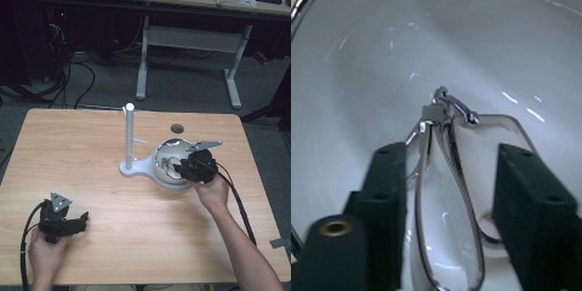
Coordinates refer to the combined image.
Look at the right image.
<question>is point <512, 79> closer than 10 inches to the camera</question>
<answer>Yes.</answer>
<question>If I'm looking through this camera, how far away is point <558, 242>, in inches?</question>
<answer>Roughly 3.0 inches.</answer>
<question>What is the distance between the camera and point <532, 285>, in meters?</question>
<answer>Roughly 0.078 meters.</answer>
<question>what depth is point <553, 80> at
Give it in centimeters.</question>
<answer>Roughly 14.4 centimeters.</answer>
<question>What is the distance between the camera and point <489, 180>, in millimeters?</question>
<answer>Roughly 165 millimeters.</answer>
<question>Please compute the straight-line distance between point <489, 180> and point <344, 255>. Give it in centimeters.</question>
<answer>Roughly 11.3 centimeters.</answer>
